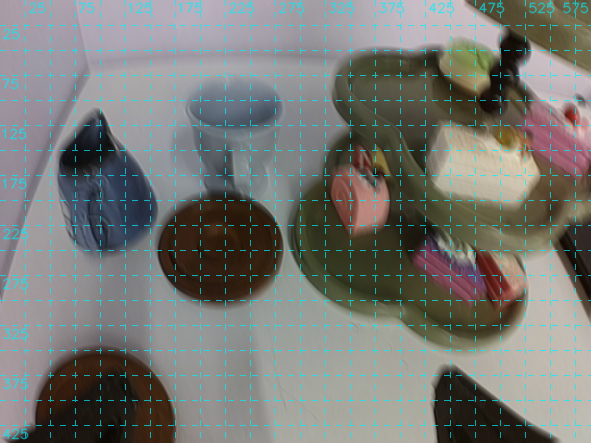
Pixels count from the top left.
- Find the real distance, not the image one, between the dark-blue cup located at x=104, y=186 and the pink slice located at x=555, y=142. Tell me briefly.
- ~0.359 m
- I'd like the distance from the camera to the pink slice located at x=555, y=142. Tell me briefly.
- Its depth is about 0.226 m.
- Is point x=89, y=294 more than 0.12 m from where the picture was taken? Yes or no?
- yes
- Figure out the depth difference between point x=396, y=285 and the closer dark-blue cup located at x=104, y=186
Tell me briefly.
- Just about 0.054 m.
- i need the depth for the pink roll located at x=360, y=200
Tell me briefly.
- Approximately 0.308 m.
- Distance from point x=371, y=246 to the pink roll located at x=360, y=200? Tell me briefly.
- About 0.049 m.
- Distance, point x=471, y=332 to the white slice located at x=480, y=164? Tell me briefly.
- Somewhere around 0.173 m.
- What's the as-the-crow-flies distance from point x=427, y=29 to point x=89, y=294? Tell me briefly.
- About 0.635 m apart.
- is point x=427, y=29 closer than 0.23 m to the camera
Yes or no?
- no
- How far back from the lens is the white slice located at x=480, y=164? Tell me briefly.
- Somewhere near 0.181 m.
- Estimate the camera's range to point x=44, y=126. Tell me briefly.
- Roughly 0.351 m from the viewpoint.
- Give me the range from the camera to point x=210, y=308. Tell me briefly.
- It's roughly 0.278 m from the lens.
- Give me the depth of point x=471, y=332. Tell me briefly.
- I'd say 0.281 m.
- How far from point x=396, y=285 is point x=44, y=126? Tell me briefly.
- approx 0.434 m
